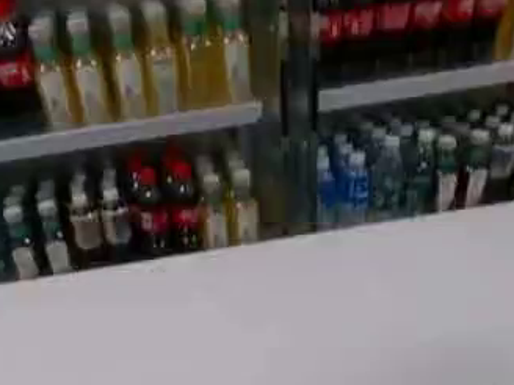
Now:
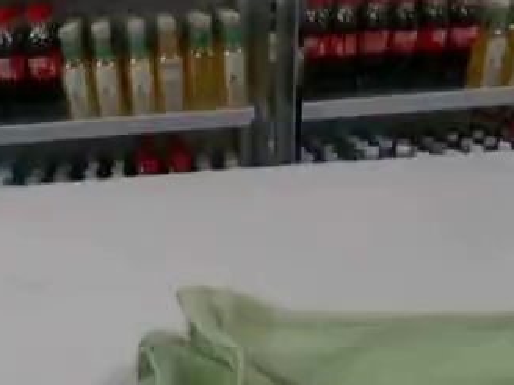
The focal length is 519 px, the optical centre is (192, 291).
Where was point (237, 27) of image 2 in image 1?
[236, 10]
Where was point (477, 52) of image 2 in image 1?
[508, 20]
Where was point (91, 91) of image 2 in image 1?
[73, 97]
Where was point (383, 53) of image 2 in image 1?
[404, 30]
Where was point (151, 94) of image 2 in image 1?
[142, 95]
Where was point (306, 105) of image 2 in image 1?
[322, 94]
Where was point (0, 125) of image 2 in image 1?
out of view
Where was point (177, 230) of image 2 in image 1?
[260, 375]
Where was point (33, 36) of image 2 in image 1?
out of view
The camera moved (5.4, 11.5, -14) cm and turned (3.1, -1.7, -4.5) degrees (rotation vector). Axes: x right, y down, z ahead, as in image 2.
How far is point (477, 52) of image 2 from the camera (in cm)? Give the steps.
Match in image 1: (508, 20)
Lens distortion: small
Corrected for the turn = (508, 20) rotated by (-3.1, 1.7, 4.5) degrees = (540, 76)
Disparity in x = 540 - 477 = 63 px
Pixels from centre = 540 - 192 = 348 px
Depth = (focal length * move right - pixels from centre * move ahead) / disparity = (519 * 5.4 - 348 * (-14)) / 63 = (2802.6 - (-4872)) / 63 = 7674.6 / 63 = 121.8 cm
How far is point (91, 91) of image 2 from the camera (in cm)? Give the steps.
Match in image 1: (73, 97)
Lens distortion: small
Corrected for the turn = (73, 97) rotated by (-3.1, 1.7, 4.5) degrees = (105, 122)
Disparity in y = 122 - 91 = 31 px
Pixels from centre = 122 - 291 = -169 px
Depth = (focal length * move down - pixels from centre * move ahead) / disparity = (519 * 11.5 - (-169) * (-14)) / 31 = (5968.5 - 2366) / 31 = 3602.5 / 31 = 116.2 cm
